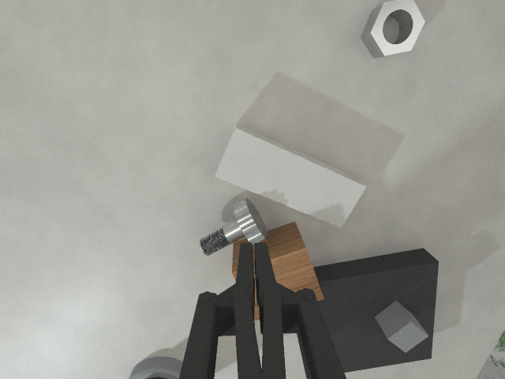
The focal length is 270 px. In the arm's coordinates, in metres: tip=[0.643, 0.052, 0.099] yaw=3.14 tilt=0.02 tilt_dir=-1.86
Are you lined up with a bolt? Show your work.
Bolt: at (233, 230)
Spot straight below the gripper: (248, 183)
Offset right in the picture ≈ -0.016 m
Offset up in the picture ≈ -0.036 m
Picture right, in the arm's axes = (cos(yaw), sin(yaw)) = (cos(3.14), sin(3.14)) = (-1.000, 0.002)
Picture up, in the arm's axes = (-sin(yaw), cos(yaw)) = (-0.002, -1.000)
Move = offset right × picture right + offset up × picture up = -0.016 × (-1.000, 0.002) + (-0.036) × (-0.002, -1.000) = (0.016, 0.036) m
New position = tip + move = (0.643, 0.052) + (0.016, 0.036) = (0.659, 0.088) m
Length of the move = √(0.016² + 0.036²) = 0.039 m
Lined up (within 0.02 m)? 0.039 ≥ 0.02, so no
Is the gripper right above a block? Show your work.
Block: at (289, 177)
Spot straight below the gripper: (248, 183)
Offset right in the picture ≈ 0.038 m
Offset up in the picture ≈ 0.016 m
Picture right, in the arm's axes = (cos(yaw), sin(yaw)) = (cos(3.14), sin(3.14)) = (-1.000, 0.002)
Picture up, in the arm's axes = (-sin(yaw), cos(yaw)) = (-0.002, -1.000)
Move = offset right × picture right + offset up × picture up = 0.038 × (-1.000, 0.002) + 0.016 × (-0.002, -1.000) = (-0.038, -0.016) m
New position = tip + move = (0.643, 0.052) + (-0.038, -0.016) = (0.605, 0.036) m
Length of the move = √((-0.038)² + (-0.016)²) = 0.041 m
Lined up (within 0.02 m)? 0.041 ≥ 0.02, so no
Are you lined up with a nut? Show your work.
Nut: at (405, 21)
Spot straight below the gripper: (248, 183)
Offset right in the picture ≈ 0.135 m
Offset up in the picture ≈ 0.143 m
Picture right, in the arm's axes = (cos(yaw), sin(yaw)) = (cos(3.14), sin(3.14)) = (-1.000, 0.002)
Picture up, in the arm's axes = (-sin(yaw), cos(yaw)) = (-0.002, -1.000)
Move = offset right × picture right + offset up × picture up = 0.135 × (-1.000, 0.002) + 0.143 × (-0.002, -1.000) = (-0.135, -0.143) m
New position = tip + move = (0.643, 0.052) + (-0.135, -0.143) = (0.508, -0.091) m
Length of the move = √((-0.135)² + (-0.143)²) = 0.197 m
Lined up (within 0.02 m)? 0.197 ≥ 0.02, so no
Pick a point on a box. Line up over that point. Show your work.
Box: at (372, 294)
Spot straight below the gripper: (248, 183)
Offset right in the picture ≈ 0.136 m
Offset up in the picture ≈ -0.126 m
Picture right, in the arm's axes = (cos(yaw), sin(yaw)) = (cos(3.14), sin(3.14)) = (-1.000, 0.002)
Picture up, in the arm's axes = (-sin(yaw), cos(yaw)) = (-0.002, -1.000)
Move = offset right × picture right + offset up × picture up = 0.136 × (-1.000, 0.002) + (-0.126) × (-0.002, -1.000) = (-0.136, 0.126) m
New position = tip + move = (0.643, 0.052) + (-0.136, 0.126) = (0.507, 0.178) m
Length of the move = √((-0.136)² + 0.126²) = 0.185 m
Lined up before the move (within 0.02 m)? 0.185 ≥ 0.02, so no
